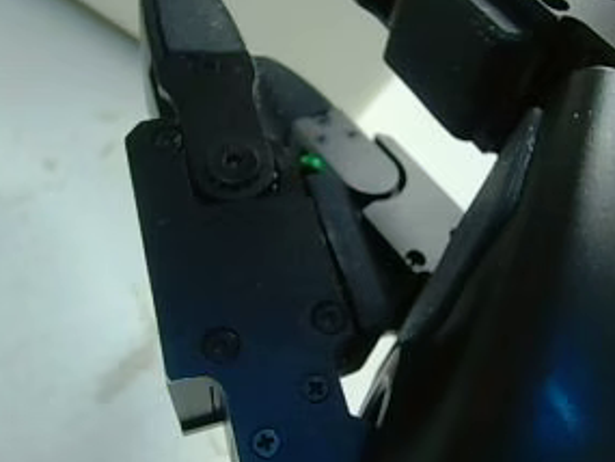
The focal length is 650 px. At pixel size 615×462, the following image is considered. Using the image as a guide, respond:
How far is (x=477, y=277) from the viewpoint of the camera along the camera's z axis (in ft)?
0.205

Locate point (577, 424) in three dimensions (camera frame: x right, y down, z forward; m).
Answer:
(0.021, 0.015, 0.049)

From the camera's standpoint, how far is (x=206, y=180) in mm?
83

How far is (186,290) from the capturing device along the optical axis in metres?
0.077

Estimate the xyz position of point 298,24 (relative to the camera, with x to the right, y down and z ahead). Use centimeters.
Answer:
(-0.3, -8.5, 26.8)

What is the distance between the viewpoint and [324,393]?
0.072 metres

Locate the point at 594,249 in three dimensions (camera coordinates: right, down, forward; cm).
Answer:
(2.6, 0.2, 5.6)

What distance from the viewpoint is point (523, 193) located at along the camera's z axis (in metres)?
0.064

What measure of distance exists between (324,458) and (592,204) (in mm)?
38

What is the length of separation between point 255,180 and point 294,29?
0.200m

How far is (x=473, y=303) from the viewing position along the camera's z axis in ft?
0.199

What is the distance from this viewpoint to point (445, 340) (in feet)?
0.205

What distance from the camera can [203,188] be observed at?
0.082m

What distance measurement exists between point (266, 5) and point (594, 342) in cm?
23.5

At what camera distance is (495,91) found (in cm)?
9.0
